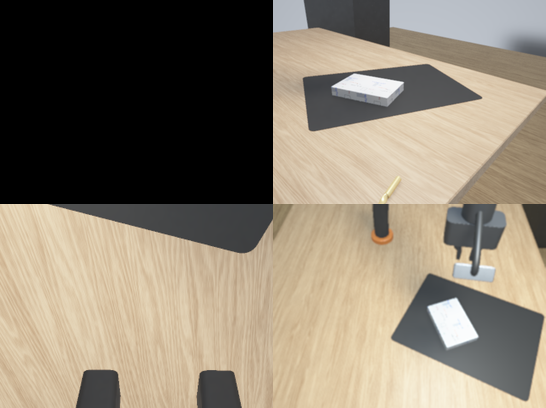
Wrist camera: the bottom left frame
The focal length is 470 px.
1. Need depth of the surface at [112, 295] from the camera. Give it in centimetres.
45.5 cm
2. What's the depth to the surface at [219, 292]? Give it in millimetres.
448 mm
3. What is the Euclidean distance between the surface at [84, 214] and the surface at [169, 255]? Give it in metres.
0.082 m
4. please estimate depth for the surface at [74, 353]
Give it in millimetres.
522 mm
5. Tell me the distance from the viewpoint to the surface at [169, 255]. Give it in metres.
0.417 m
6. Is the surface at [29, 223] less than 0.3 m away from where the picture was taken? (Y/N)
N
